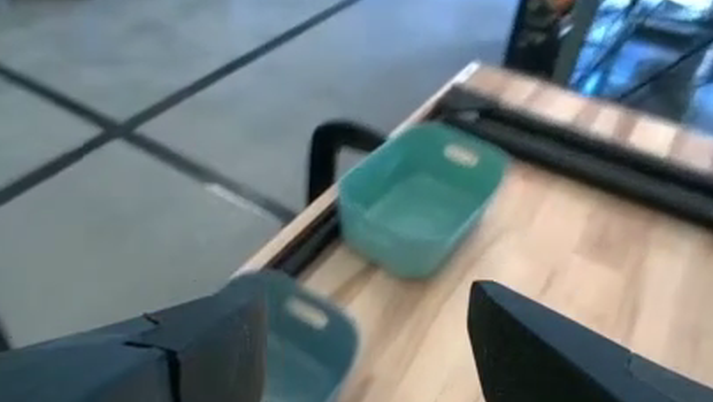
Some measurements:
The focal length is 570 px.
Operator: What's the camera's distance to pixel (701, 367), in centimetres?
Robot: About 44.7 cm.
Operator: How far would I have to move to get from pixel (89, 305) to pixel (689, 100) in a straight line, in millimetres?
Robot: Straight line: 2311 mm.
